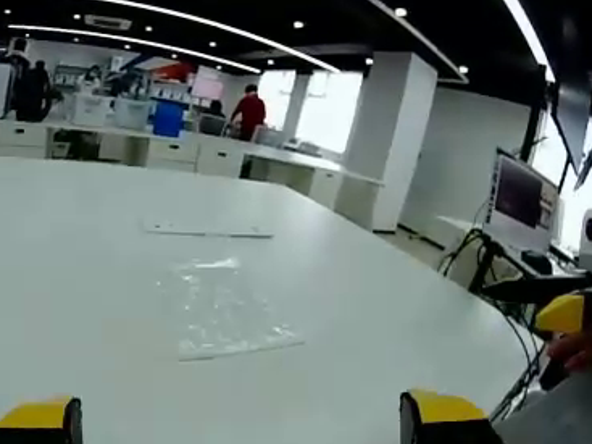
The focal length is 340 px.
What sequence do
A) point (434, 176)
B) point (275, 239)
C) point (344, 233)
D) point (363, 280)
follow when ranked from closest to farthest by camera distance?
1. point (363, 280)
2. point (275, 239)
3. point (344, 233)
4. point (434, 176)

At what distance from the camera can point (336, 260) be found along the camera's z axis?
0.75m

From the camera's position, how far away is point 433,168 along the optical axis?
196.55 inches

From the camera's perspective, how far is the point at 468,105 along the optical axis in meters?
4.58

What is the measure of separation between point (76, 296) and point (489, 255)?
1043mm

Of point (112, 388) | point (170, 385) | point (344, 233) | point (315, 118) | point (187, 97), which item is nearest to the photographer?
point (112, 388)

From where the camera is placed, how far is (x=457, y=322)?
24.13 inches

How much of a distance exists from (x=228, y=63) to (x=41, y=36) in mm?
3933

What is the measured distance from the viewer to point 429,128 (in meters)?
5.07

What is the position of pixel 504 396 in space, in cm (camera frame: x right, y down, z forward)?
(32.7, 24.8, 39.4)

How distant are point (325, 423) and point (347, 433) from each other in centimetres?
2.5

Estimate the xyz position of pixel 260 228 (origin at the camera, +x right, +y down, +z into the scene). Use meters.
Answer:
(-0.085, 0.015, 0.819)

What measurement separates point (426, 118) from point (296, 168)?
2423mm

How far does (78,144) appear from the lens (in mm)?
4271

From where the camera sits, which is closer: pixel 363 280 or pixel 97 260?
pixel 97 260

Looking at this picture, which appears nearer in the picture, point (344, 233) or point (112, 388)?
point (112, 388)

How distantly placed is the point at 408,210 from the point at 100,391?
5428mm

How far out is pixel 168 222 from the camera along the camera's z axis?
2.231 feet

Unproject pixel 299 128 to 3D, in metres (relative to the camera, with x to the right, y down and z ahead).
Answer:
(0.094, -1.786, 6.375)

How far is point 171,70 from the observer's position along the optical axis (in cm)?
573.6

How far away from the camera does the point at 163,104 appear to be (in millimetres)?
2573

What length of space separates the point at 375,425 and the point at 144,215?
59.4 cm

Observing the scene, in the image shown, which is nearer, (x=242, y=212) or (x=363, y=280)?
(x=363, y=280)
